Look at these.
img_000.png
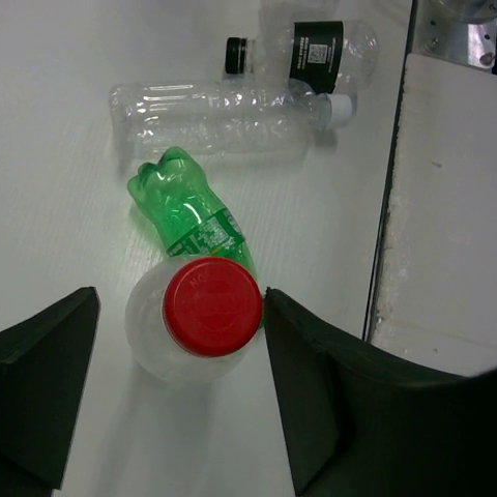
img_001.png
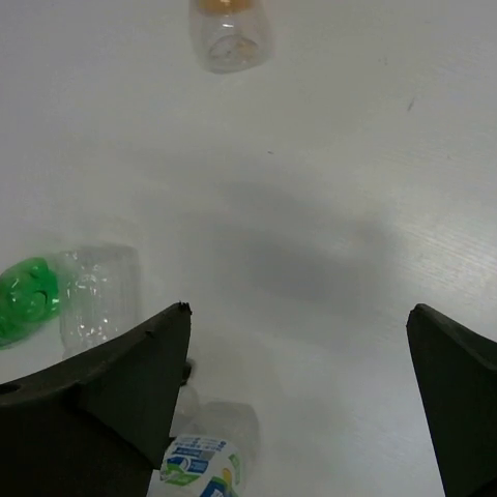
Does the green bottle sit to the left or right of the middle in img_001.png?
left
